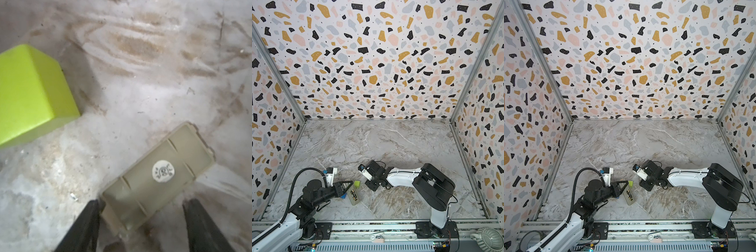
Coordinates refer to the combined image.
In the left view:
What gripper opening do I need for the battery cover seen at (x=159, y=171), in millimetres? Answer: 25
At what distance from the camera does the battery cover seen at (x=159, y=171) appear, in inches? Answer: 4
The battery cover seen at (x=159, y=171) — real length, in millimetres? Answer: 62
